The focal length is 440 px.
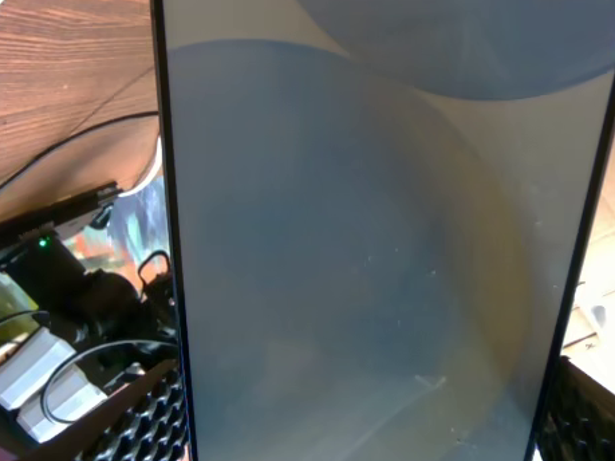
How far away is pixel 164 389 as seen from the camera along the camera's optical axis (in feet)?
0.32

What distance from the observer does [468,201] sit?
7.5cm

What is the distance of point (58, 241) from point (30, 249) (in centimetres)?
2.9

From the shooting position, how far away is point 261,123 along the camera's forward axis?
0.08 metres

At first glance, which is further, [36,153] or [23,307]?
[23,307]

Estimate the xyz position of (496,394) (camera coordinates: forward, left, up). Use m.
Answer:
(0.086, -0.039, -0.034)

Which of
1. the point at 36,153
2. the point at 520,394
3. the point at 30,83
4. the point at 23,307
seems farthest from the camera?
the point at 23,307

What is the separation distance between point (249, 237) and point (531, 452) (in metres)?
0.08

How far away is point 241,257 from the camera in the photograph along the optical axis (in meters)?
0.09

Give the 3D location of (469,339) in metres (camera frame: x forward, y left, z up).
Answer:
(0.083, -0.032, -0.022)

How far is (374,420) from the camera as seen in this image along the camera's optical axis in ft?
0.30

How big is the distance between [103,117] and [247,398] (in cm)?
41.7

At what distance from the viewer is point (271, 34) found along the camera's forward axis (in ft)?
0.24

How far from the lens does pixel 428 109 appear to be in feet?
0.24

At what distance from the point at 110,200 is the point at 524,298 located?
0.64 metres

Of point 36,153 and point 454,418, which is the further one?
point 36,153

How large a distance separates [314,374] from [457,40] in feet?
0.23

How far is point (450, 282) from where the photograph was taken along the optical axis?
8.0 centimetres

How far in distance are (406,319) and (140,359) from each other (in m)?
0.46

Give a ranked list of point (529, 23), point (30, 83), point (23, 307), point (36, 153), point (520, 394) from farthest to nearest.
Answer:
1. point (23, 307)
2. point (36, 153)
3. point (30, 83)
4. point (520, 394)
5. point (529, 23)

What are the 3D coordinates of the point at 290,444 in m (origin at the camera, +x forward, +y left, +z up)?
(0.098, 0.004, -0.048)

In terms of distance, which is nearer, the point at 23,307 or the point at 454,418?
the point at 454,418

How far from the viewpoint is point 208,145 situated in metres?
0.08
